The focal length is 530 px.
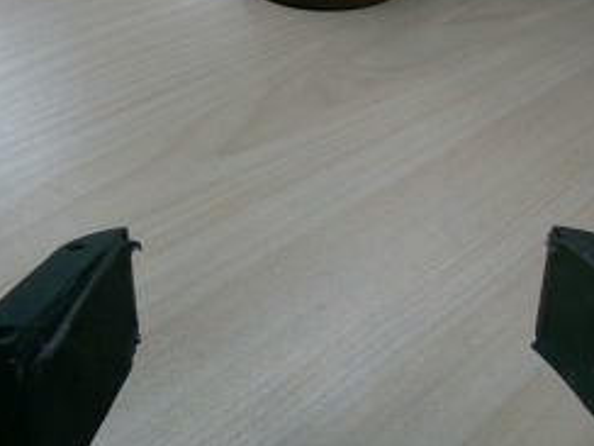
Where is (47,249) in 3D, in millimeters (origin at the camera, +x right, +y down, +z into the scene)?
(-84, 9, 179)

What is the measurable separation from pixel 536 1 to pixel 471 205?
0.18 metres

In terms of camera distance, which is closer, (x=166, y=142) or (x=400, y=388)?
(x=400, y=388)

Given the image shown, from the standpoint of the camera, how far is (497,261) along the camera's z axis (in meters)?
0.18

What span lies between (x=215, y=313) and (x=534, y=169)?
137 mm

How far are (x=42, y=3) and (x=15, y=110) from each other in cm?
9.5

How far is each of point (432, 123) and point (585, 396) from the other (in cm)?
15.8

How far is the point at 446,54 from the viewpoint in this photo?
0.26m

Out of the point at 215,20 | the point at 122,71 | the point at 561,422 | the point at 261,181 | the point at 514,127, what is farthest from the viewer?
the point at 215,20

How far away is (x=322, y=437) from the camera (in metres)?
0.14

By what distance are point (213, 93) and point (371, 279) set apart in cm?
11.7

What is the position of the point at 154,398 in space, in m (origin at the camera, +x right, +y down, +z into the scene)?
(-0.039, 0.048, 0.147)

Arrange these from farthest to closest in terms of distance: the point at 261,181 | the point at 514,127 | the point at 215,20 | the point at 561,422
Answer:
1. the point at 215,20
2. the point at 514,127
3. the point at 261,181
4. the point at 561,422

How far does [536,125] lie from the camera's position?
0.23 meters

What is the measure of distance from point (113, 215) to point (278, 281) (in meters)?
0.07

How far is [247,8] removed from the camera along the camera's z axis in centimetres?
28.7

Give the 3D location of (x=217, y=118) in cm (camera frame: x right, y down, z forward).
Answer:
(-3.4, -4.5, 22.6)

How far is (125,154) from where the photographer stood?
0.687 feet

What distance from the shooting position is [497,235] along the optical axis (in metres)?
0.19

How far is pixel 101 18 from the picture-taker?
0.910ft

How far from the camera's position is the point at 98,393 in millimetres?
79

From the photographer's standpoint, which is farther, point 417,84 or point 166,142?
point 417,84

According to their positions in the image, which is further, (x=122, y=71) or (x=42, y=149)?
(x=122, y=71)
